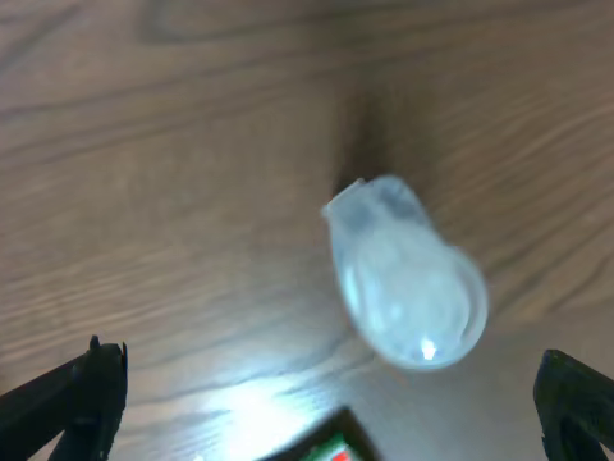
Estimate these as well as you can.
Input: Please tell me the depth of the surface at (270, 274) as seen from the camera. Give it in centimetres.
Output: roughly 27.7 centimetres
Input: The surface at (0, 316) and the surface at (338, 80): distance? Give it in centimetres.
Output: roughly 27.6 centimetres
Input: Looking at this photo, what's the depth of the surface at (466, 35)? Give it in centimetres.
Output: roughly 26.1 centimetres
